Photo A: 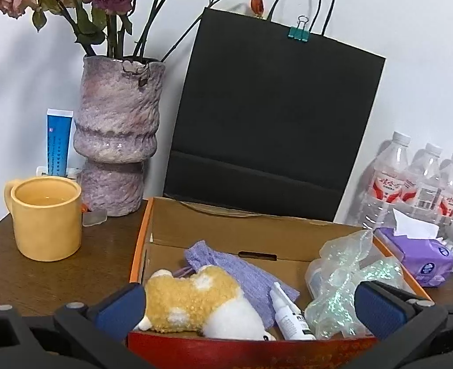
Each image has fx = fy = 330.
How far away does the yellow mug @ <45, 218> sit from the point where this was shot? 343 mm
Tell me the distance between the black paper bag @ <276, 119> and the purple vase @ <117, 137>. 220 mm
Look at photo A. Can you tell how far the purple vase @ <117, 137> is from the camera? 444 mm
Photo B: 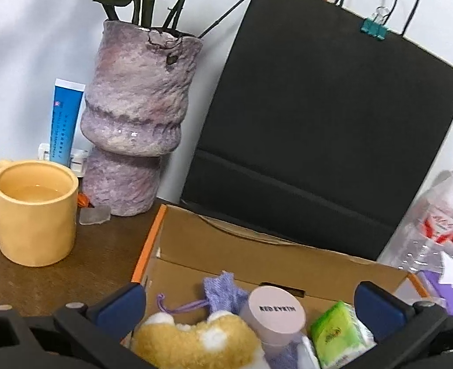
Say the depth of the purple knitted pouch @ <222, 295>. 301 mm
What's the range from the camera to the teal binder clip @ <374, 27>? 288 mm
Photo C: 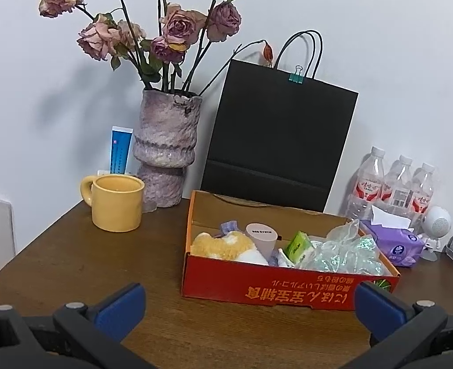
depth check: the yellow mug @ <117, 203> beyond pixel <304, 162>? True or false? false
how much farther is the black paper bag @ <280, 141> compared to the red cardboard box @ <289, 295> 184 mm
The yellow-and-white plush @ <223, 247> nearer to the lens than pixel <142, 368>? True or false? false
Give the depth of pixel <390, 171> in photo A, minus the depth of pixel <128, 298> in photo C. 401 mm
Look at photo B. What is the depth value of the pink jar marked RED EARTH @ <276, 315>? 270 mm
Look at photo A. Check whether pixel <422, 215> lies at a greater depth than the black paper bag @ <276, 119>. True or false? true
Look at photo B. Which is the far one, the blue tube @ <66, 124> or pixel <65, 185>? the blue tube @ <66, 124>
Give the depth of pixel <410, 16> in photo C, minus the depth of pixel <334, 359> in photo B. 355 mm
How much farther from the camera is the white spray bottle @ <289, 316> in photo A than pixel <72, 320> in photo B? 246 mm
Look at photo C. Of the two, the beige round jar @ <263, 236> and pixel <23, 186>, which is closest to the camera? the beige round jar @ <263, 236>
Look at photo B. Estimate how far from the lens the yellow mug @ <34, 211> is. 267 mm
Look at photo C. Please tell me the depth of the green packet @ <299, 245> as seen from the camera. 563 mm
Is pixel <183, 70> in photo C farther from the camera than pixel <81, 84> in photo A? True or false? true
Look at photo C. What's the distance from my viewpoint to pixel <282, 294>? 438 mm
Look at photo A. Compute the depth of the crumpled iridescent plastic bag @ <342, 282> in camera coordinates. 322 mm
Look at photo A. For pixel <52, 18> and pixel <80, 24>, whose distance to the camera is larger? pixel <52, 18>
